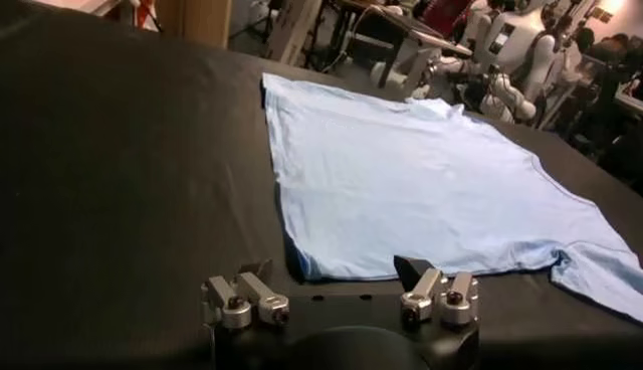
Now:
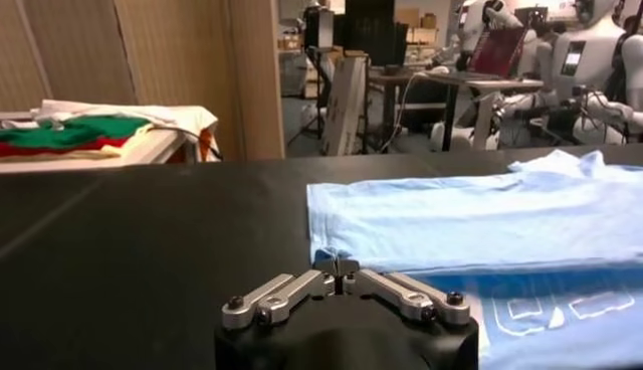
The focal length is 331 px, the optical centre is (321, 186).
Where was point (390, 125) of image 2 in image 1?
[336, 50]
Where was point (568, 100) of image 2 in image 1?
[483, 74]
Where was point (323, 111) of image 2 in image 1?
[274, 13]
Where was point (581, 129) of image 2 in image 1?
[484, 103]
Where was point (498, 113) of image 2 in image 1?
[431, 68]
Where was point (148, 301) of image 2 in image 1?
[111, 126]
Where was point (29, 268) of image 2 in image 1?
out of view
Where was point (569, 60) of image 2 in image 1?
[498, 40]
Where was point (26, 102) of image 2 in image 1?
out of view
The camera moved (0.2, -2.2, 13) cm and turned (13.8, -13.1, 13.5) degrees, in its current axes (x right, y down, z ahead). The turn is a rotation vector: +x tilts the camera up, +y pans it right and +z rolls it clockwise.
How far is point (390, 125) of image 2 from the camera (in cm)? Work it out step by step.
In image 1: (336, 50)
Lens distortion: small
With the camera's turn undone = (336, 50) rotated by (-13.8, 13.1, -13.5) degrees = (388, 125)
Disparity in x = 388 - 390 = -2 px, too small to triangulate
Depth by eye ≈ 226.0 cm
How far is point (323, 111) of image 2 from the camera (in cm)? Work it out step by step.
In image 1: (274, 13)
Lens distortion: small
With the camera's turn undone = (274, 13) rotated by (-13.8, 13.1, -13.5) degrees = (324, 112)
Disparity in x = 324 - 323 = 1 px, too small to triangulate
Depth by eye ≈ 367.0 cm
